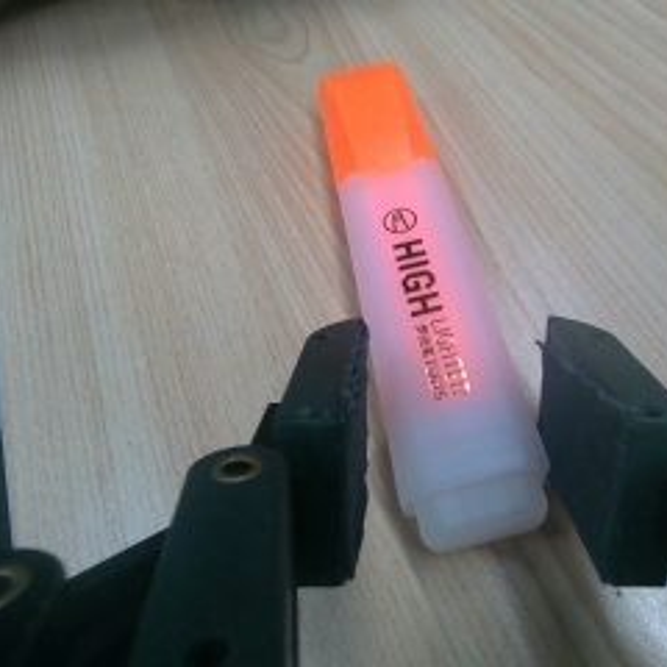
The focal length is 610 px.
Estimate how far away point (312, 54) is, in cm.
18.7
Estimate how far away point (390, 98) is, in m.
0.149
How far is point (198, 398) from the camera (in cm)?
12.6
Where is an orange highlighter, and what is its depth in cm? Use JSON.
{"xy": [457, 412], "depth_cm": 10.5}
